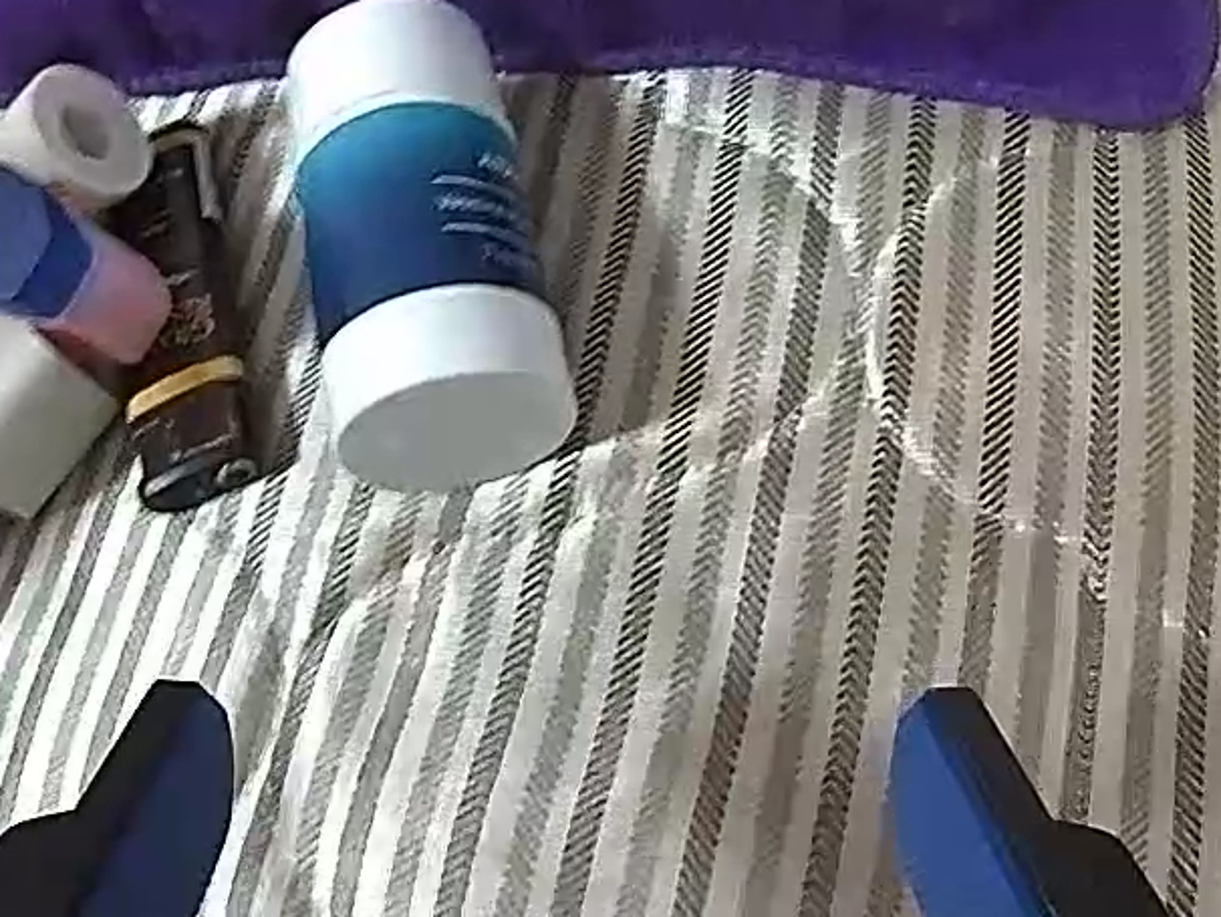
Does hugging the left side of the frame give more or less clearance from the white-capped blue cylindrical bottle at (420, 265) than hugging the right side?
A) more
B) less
B
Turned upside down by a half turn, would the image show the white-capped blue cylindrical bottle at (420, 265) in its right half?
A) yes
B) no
A
